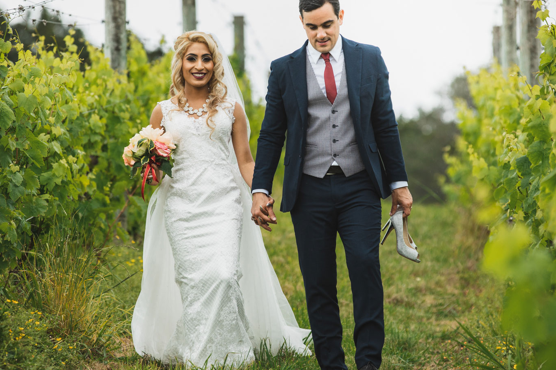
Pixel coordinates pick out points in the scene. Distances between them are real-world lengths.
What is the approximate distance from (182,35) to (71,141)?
167cm

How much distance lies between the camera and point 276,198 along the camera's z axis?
12.0 metres

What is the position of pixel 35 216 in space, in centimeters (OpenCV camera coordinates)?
(-167, 22, 474)

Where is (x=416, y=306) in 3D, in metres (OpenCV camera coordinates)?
(1.27, 1.11, 6.34)

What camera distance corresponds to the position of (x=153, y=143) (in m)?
4.23

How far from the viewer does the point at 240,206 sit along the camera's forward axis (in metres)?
4.36

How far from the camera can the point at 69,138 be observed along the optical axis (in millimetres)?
5510

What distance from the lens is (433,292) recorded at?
6.93m

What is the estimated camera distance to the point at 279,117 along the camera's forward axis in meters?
4.07

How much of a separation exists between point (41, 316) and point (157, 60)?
6.72 meters

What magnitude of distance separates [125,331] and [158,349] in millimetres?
432

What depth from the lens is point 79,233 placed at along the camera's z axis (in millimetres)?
5305

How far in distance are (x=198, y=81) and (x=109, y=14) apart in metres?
3.74

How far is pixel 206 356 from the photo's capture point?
4009 mm

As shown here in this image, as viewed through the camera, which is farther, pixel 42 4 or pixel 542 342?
pixel 42 4

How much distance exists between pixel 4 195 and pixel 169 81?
14.8 ft

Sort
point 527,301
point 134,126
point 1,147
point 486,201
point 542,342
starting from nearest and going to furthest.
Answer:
1. point 527,301
2. point 542,342
3. point 1,147
4. point 486,201
5. point 134,126

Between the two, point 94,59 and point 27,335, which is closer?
point 27,335

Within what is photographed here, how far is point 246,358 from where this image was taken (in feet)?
13.4

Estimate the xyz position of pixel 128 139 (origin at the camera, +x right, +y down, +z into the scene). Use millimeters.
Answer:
(-1503, -455, 6867)

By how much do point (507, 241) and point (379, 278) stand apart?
2.16 meters

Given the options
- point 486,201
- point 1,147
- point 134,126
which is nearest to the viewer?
point 1,147

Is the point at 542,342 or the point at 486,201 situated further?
the point at 486,201
